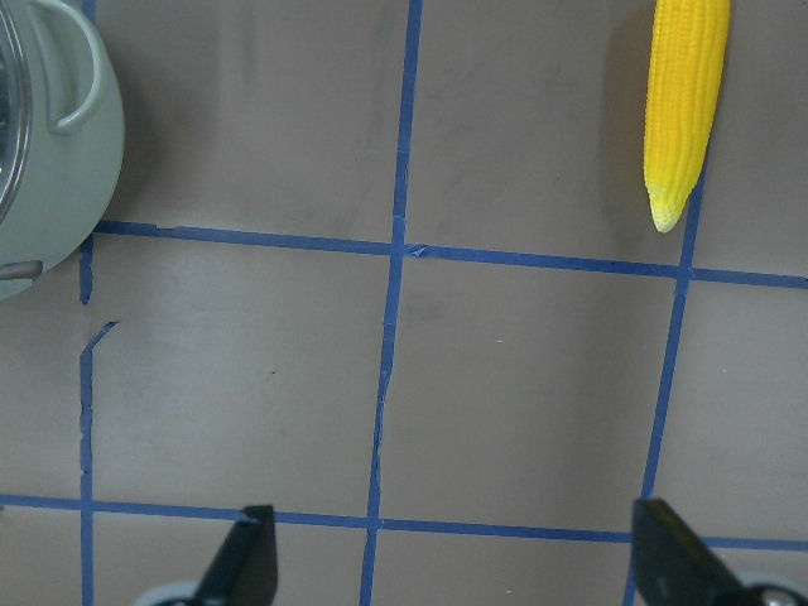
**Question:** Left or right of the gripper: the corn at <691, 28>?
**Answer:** Right, as far as I can tell.

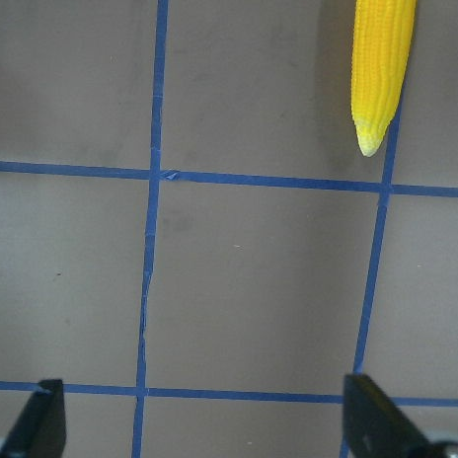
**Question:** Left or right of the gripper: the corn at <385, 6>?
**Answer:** Right, as far as I can tell.

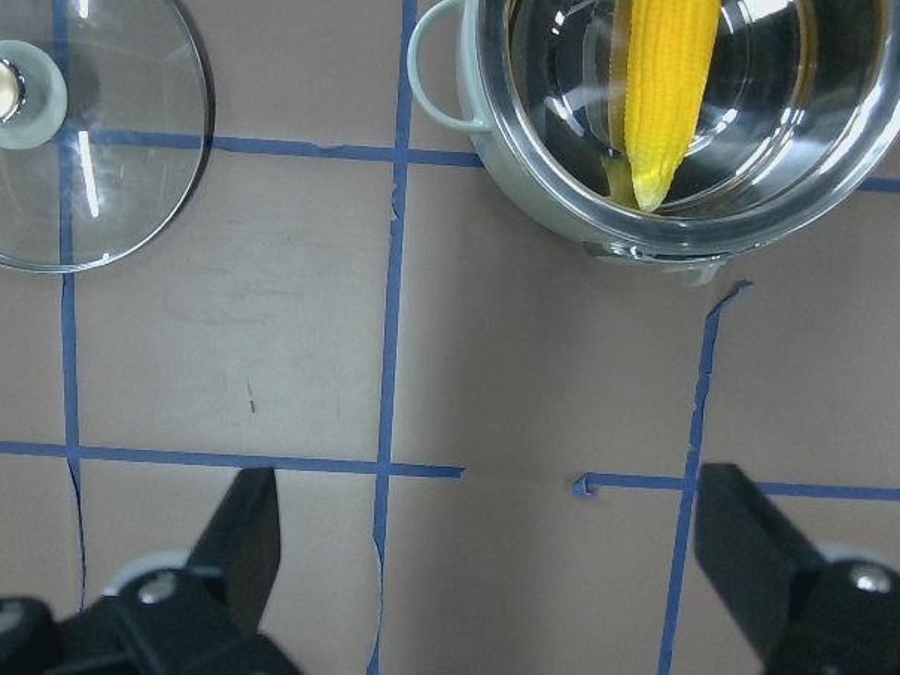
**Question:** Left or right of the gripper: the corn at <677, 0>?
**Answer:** Right, as far as I can tell.

